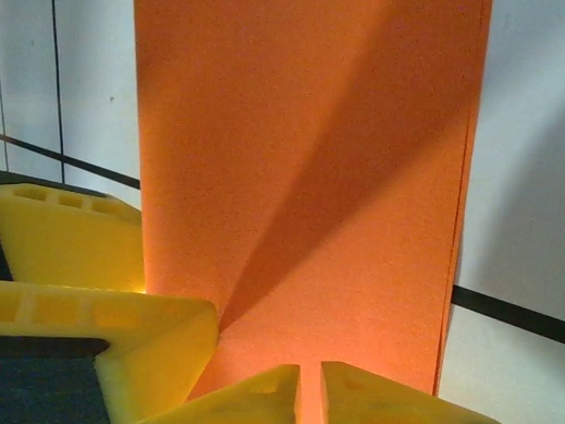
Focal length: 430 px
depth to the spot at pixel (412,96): 84 millimetres
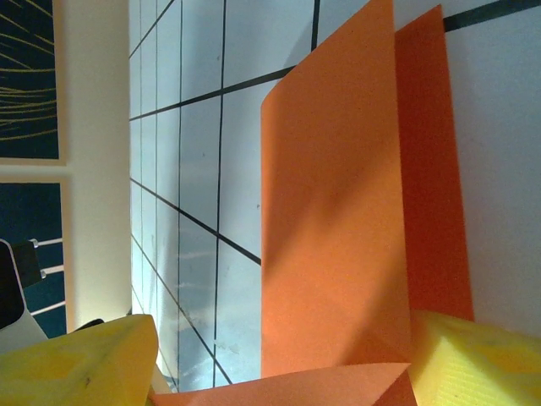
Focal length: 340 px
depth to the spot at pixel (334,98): 118 millimetres
